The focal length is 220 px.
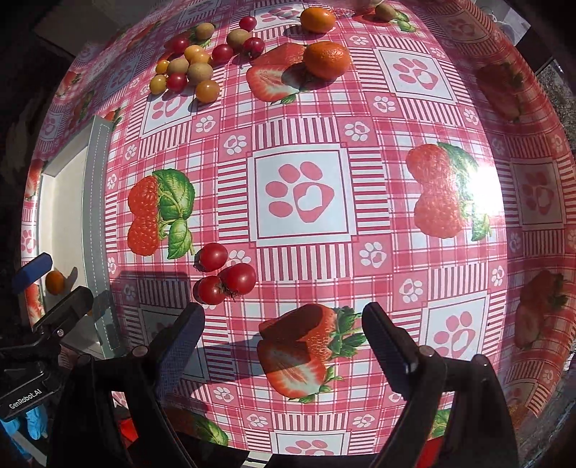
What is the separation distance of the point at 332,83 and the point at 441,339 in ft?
0.77

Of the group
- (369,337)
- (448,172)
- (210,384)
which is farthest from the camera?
(210,384)

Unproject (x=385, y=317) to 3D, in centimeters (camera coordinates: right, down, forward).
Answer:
(4.7, 3.3, 8.9)

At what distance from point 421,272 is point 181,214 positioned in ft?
0.65

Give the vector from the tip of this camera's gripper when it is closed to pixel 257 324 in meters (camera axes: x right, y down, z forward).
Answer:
(-0.020, 0.024, 0.032)

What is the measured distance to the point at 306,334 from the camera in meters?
0.15

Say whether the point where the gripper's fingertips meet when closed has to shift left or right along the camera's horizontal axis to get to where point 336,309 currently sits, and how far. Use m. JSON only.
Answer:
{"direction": "right", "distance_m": 0.037}

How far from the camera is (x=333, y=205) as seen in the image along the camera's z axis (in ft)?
0.50

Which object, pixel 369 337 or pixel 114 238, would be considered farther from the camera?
pixel 114 238

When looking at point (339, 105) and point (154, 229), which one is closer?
point (339, 105)

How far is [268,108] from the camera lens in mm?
160

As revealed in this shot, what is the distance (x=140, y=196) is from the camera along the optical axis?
0.596ft

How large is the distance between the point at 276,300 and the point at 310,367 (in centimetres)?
6.0

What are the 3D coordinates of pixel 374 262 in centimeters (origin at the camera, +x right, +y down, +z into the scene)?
(6.5, 1.2, 14.8)

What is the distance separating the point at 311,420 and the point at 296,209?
0.18 meters

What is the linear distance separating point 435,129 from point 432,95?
0.04 m

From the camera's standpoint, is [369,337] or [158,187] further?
[158,187]

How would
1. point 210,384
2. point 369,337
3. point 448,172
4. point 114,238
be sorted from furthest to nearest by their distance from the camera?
point 114,238 > point 210,384 > point 448,172 > point 369,337

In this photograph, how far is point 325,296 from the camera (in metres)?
0.15

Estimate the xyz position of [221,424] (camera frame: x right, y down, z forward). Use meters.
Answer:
(-0.063, 0.184, 0.167)

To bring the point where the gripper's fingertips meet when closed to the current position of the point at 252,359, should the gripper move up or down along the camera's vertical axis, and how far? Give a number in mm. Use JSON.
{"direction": "down", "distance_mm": 56}

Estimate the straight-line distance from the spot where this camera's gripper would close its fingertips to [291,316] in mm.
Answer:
31

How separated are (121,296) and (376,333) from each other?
0.24 metres

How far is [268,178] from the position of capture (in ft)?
0.52

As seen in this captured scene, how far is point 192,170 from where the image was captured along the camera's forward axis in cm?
17.2

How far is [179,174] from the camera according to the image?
6.83 inches

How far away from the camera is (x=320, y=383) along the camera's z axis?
15.0 cm
